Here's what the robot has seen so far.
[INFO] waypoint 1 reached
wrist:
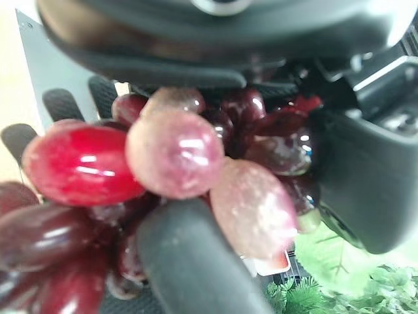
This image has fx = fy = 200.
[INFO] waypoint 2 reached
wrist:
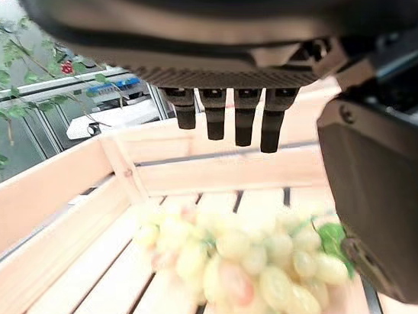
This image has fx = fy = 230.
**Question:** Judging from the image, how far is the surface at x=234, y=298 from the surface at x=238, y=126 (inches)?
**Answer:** about 4.7 inches

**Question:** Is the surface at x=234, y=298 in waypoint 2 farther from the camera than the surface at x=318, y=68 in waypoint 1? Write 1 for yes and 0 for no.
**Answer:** 1

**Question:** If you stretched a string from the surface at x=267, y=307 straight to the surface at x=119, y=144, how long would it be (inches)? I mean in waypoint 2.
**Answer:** about 12.7 inches

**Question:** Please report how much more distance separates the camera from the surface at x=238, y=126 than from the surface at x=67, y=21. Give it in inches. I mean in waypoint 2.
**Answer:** about 4.1 inches

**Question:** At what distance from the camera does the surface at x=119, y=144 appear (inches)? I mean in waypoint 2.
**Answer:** about 15.2 inches

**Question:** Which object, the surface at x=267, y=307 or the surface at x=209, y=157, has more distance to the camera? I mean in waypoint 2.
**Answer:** the surface at x=209, y=157

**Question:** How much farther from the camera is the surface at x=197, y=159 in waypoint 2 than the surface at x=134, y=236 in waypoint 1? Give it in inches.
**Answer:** 11.5 inches

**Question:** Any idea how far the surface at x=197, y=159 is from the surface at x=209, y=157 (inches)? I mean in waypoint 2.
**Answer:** about 0.9 inches

